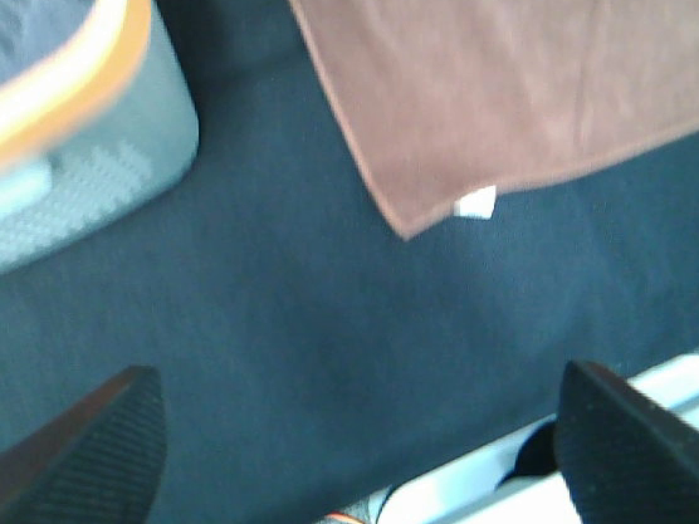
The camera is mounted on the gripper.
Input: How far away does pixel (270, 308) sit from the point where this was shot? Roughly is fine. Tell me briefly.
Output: 40 cm from the camera.
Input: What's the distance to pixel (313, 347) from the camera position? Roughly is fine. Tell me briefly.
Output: Looks like 40 cm.
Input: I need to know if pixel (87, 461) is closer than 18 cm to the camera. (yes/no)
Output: yes
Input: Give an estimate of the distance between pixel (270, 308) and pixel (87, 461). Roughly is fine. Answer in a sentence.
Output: I'd say 31 cm.
